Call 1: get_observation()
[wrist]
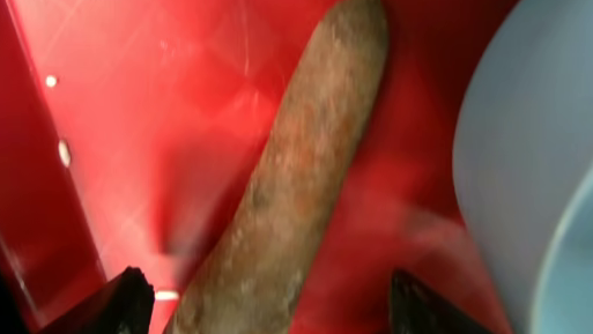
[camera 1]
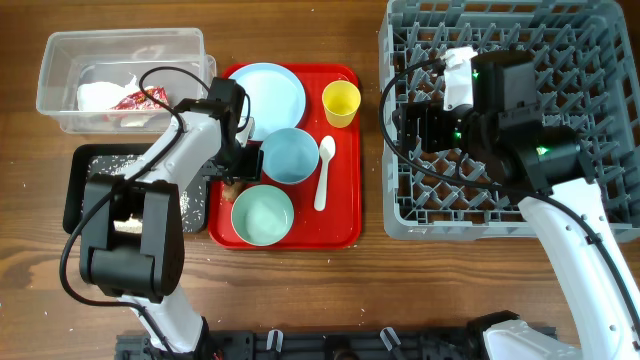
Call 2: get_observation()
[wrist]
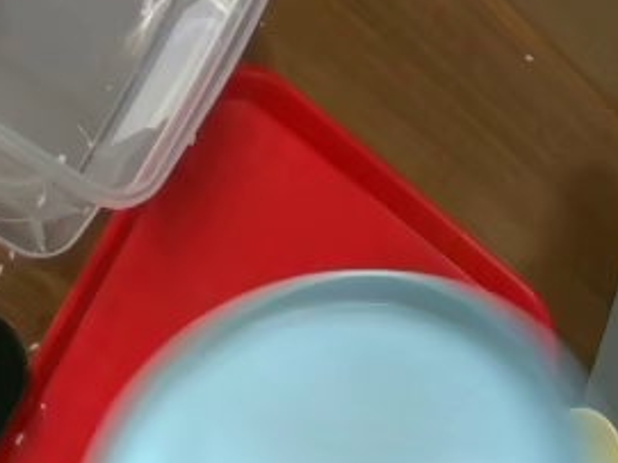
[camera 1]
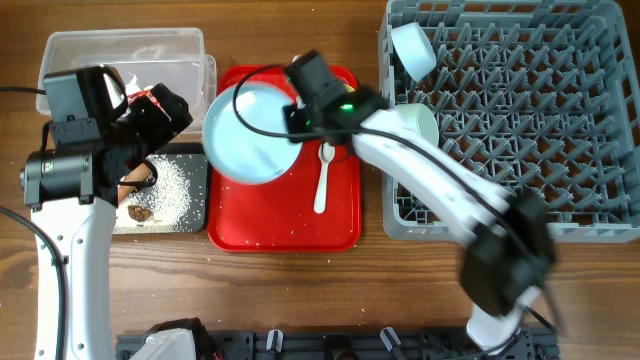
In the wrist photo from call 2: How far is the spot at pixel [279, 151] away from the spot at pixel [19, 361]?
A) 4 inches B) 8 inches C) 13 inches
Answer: B
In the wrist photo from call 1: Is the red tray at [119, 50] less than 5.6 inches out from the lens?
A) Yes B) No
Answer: A
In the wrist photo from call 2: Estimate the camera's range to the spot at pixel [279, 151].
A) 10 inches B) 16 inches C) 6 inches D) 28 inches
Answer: B
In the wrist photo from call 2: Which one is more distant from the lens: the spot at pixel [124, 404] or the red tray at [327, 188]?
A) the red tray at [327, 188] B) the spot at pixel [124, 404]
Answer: A
